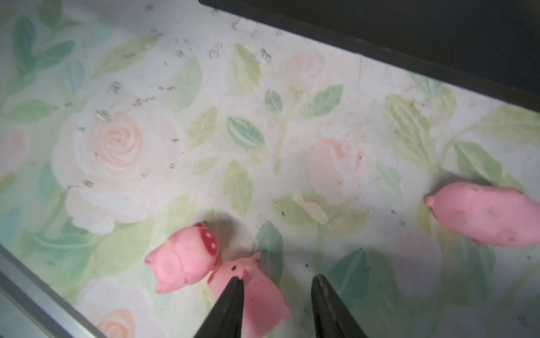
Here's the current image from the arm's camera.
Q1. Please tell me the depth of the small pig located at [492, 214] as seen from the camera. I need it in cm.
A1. 10.4 cm, roughly.

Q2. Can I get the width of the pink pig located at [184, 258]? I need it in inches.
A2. About 1.6 in.

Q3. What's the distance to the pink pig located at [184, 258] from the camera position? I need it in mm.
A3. Looks like 111 mm.

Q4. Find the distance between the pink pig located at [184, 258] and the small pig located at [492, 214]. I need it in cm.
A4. Close to 17.5 cm.

